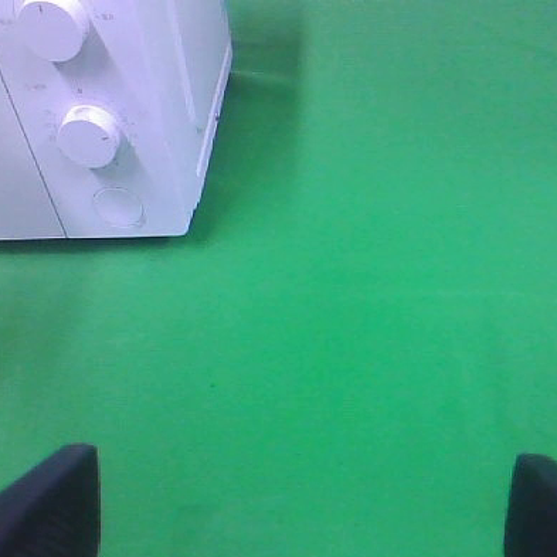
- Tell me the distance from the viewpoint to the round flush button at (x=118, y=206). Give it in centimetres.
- About 50.6cm.
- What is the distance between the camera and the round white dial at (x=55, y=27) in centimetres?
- About 39.6cm.
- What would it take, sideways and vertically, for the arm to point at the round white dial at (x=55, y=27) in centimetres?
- 13.4cm to the left; 7.9cm up.
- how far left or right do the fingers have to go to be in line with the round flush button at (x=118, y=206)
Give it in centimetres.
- 12.8cm to the left.
